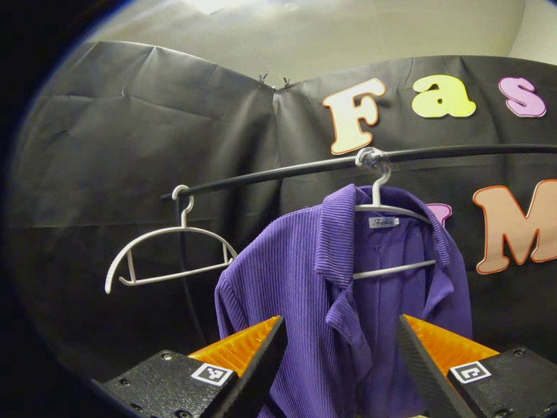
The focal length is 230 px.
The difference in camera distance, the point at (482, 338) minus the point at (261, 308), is 16.9 centimetres.
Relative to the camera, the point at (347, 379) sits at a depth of 19.7 centimetres.
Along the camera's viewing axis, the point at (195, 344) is 51.8 centimetres out.
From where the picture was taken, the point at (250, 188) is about 75.9 centimetres away.
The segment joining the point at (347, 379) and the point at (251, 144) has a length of 80.1 centimetres.
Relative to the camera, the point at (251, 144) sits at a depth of 79.8 centimetres.
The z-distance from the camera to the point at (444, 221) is 50.9 centimetres.
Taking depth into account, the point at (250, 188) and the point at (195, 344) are 58.4 centimetres apart.
